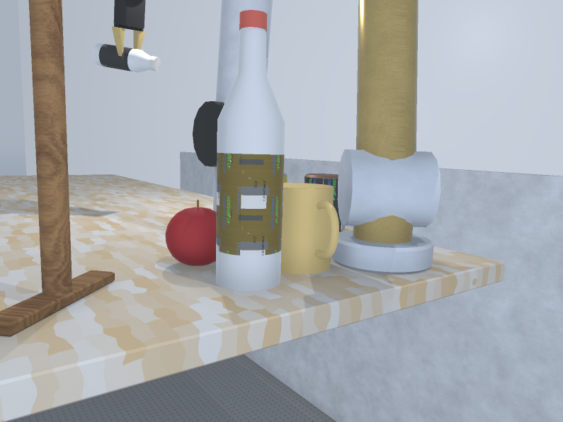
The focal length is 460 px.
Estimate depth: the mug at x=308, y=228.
56.9 centimeters

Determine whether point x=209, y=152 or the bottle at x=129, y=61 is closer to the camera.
point x=209, y=152

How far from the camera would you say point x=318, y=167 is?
153.6 centimeters

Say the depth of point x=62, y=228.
43.0 centimeters

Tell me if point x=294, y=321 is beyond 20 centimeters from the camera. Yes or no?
yes

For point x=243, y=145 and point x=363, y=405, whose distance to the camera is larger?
point x=363, y=405

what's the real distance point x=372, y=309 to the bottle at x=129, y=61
77.8 centimeters

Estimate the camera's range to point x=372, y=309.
51.2 centimeters

